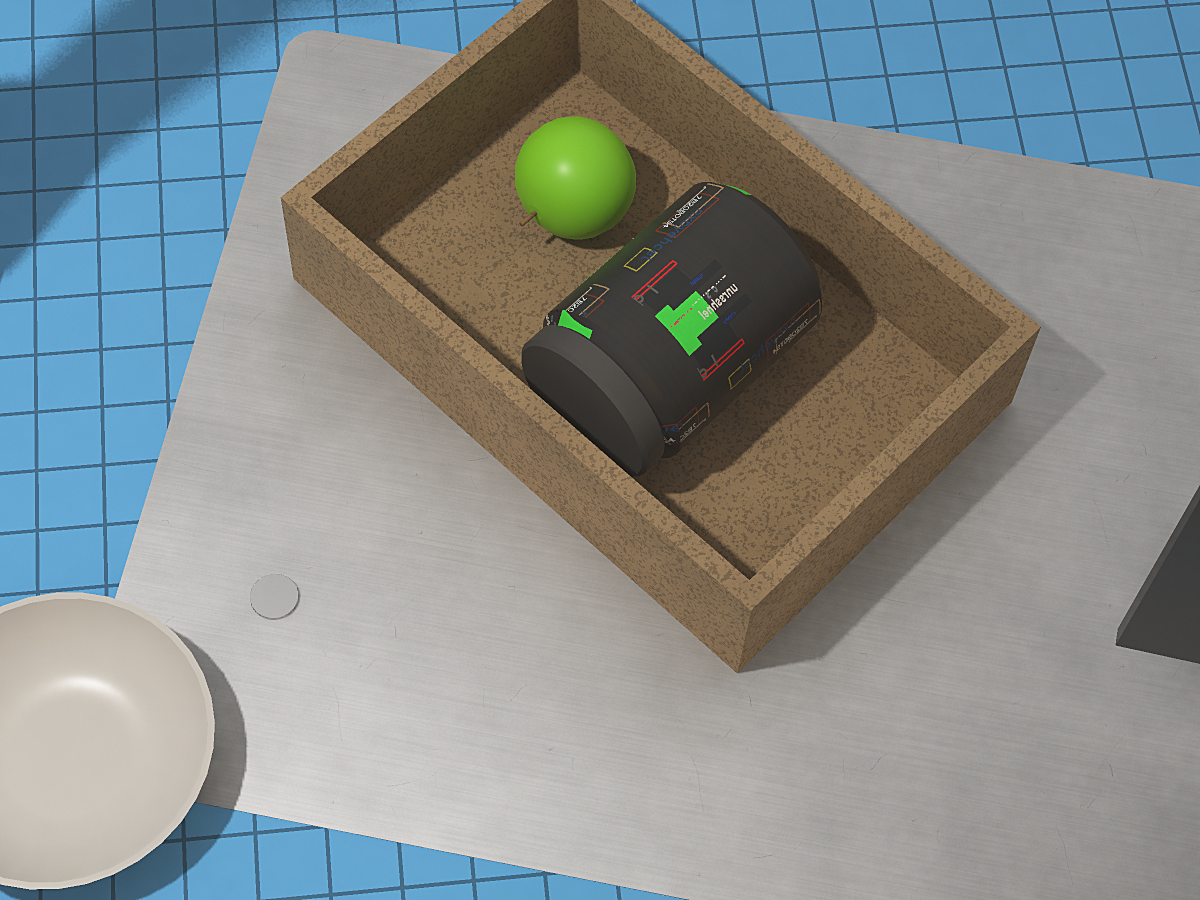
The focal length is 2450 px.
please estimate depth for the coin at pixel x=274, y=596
44.9 in.
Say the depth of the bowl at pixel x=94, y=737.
43.5 in.
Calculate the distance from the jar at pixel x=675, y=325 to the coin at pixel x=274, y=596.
8.9 in.
